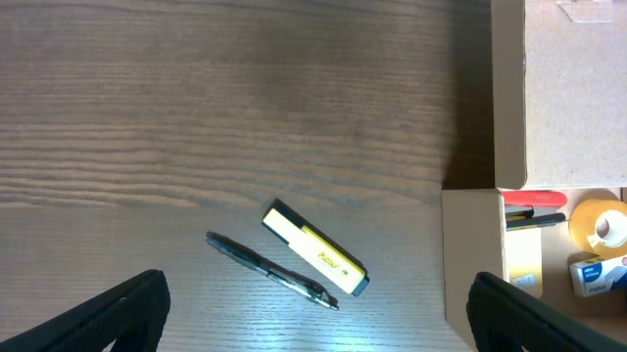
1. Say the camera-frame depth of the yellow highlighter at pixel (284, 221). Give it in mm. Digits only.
298
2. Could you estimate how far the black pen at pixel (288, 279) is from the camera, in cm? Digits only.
30.5
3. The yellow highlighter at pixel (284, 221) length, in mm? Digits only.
117
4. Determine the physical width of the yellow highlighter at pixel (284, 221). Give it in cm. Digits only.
2.6
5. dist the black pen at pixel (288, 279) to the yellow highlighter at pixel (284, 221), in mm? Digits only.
57
